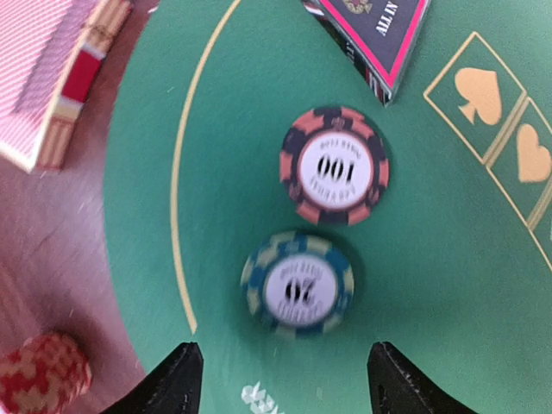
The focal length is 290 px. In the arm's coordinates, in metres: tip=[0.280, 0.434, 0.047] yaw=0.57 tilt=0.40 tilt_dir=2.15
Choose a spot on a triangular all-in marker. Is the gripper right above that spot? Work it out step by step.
Triangular all-in marker: at (371, 29)
Going straight down, the gripper lands at: (285, 332)
Gap right in the picture: about 0.037 m
Gap up in the picture: about 0.124 m
Picture right, in the arm's axes = (cos(yaw), sin(yaw)) = (cos(0.57), sin(0.57)) = (0.842, 0.540)
Picture up, in the arm's axes = (-sin(yaw), cos(yaw)) = (-0.540, 0.842)
Move = gap right * picture right + gap up * picture up = 0.037 * (0.842, 0.540) + 0.124 * (-0.540, 0.842) = (-0.036, 0.124) m
Target = tip + move = (0.280, 0.434) + (-0.036, 0.124) = (0.244, 0.558) m
Length of the move = sqrt((-0.036)^2 + 0.124^2) = 0.129 m
Lined up (within 0.02 m)? 0.129 >= 0.02, so no
